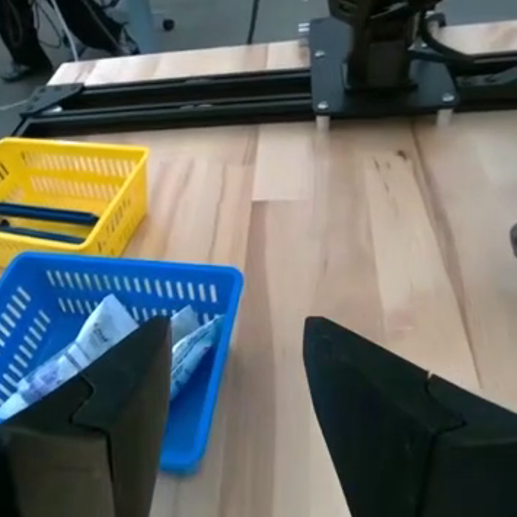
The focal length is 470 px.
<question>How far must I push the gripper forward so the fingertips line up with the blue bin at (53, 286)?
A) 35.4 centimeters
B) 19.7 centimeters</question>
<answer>B</answer>
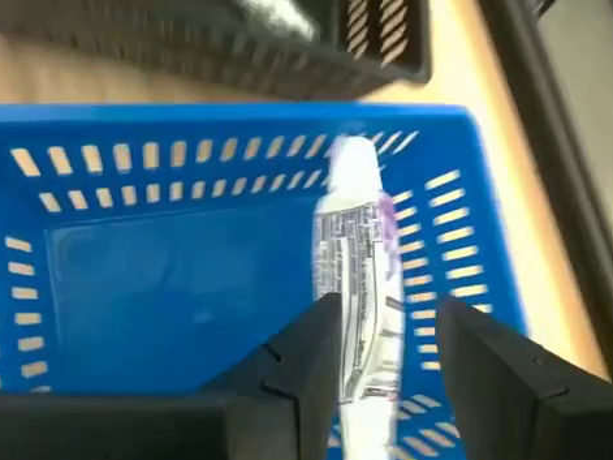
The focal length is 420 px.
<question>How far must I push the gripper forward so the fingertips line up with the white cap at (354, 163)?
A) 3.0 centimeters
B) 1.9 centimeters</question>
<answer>A</answer>
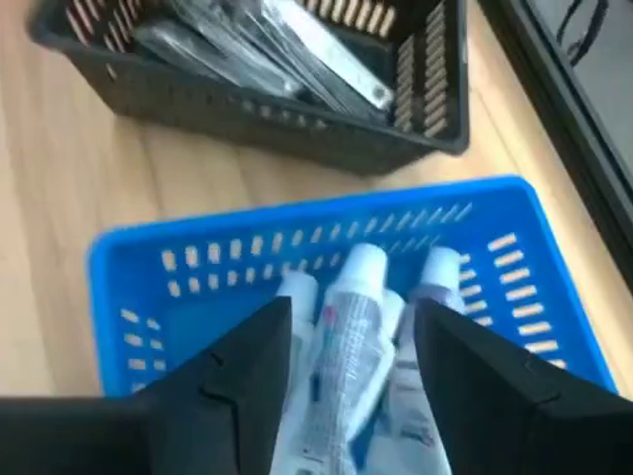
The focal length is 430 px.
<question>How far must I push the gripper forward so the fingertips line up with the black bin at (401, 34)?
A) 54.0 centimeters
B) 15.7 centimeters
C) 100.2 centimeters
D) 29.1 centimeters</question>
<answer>B</answer>
